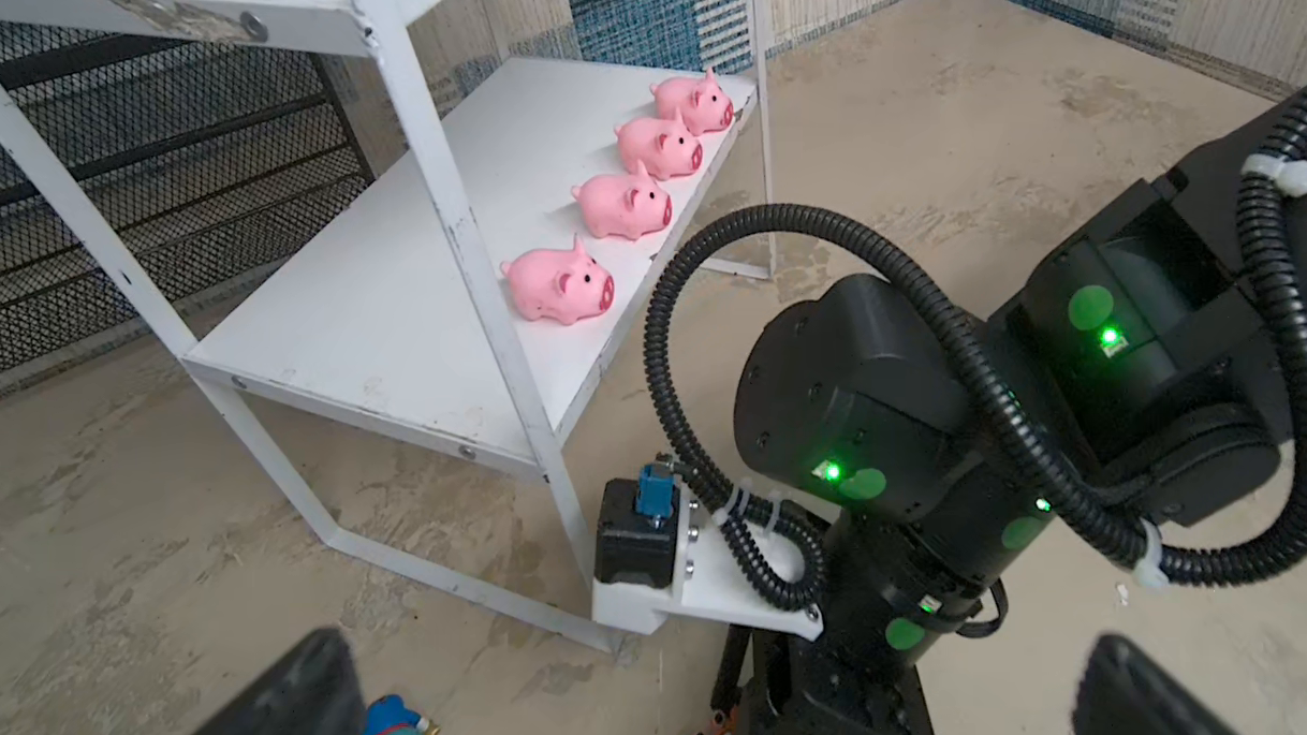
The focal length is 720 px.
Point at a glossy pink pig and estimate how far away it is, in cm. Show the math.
Location: (657, 140)
Opposite edges: (620, 153), (701, 143)
Apparent span = √((701 - 620)² + (153 - 143)²) = 82 px
Physical span ≈ 4.5 cm
Depth = focal length · physical span / apparent span = 720 · 4.5 / 82 = 39.5 cm
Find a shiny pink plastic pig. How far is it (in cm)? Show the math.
Location: (629, 207)
Opposite edges: (584, 220), (661, 189)
Apparent span = √((661 - 584)² + (220 - 189)²) = 83 px
Physical span ≈ 4.2 cm
Depth = focal length · physical span / apparent span = 720 · 4.2 / 83 = 36.4 cm
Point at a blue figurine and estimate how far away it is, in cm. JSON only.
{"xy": [399, 734], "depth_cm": 35.1}
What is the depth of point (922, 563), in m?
0.256
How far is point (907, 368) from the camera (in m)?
0.199
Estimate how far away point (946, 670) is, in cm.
36.9
